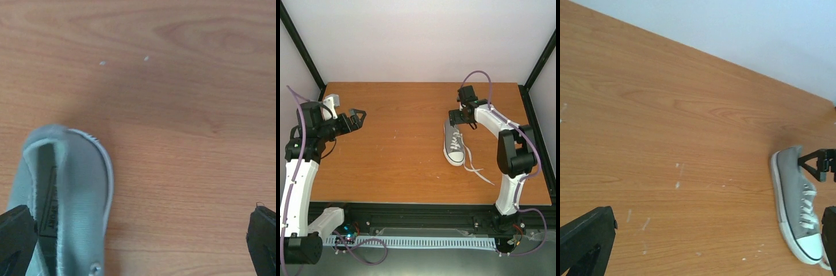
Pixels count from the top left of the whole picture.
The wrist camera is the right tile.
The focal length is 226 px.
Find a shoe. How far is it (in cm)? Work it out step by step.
Pixel: (796, 201)
Opposite edges: (789, 148), (804, 263)
Apparent size = sqrt((804 - 789)^2 + (263 - 148)^2) = 116 px
True size ≈ 25.1 cm
Depth = focal length * true size / apparent size = 226 * 25.1 / 116 = 48.9 cm
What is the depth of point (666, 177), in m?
0.407
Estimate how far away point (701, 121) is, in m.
0.508
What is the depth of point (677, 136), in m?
0.458
